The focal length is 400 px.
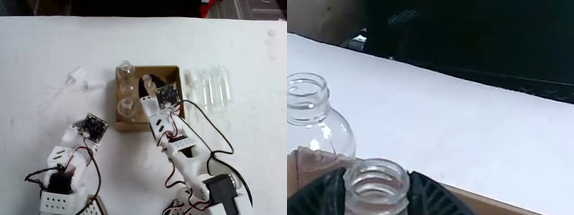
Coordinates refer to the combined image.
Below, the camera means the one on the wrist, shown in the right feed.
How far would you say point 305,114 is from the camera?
18.7 centimetres

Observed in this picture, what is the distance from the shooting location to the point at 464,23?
632 mm

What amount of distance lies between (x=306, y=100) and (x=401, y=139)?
22.3 cm

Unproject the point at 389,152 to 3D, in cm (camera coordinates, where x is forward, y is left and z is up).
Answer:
(38.3, 3.9, -4.3)

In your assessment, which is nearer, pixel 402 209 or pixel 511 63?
pixel 402 209

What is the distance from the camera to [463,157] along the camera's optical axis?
400mm

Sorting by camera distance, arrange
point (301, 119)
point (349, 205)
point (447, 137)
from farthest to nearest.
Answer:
point (447, 137)
point (301, 119)
point (349, 205)

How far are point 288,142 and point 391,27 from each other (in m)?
0.498

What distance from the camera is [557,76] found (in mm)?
645

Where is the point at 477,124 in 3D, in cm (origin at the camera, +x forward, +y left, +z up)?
(46.4, -5.3, -1.9)

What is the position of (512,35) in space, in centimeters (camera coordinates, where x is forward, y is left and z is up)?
(62.7, -12.2, 10.7)

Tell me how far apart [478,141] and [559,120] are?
0.121 metres

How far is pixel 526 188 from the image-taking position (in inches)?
14.65

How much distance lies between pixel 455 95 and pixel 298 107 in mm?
339

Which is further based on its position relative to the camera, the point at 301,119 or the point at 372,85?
the point at 372,85

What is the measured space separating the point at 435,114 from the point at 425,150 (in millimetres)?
74

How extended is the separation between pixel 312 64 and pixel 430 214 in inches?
17.27

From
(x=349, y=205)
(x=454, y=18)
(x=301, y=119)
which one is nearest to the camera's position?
(x=349, y=205)

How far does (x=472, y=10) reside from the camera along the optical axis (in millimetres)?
621

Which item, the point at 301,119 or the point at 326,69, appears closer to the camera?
the point at 301,119

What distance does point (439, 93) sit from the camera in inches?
20.01

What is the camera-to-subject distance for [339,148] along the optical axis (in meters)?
0.203

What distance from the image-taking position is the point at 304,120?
187 mm
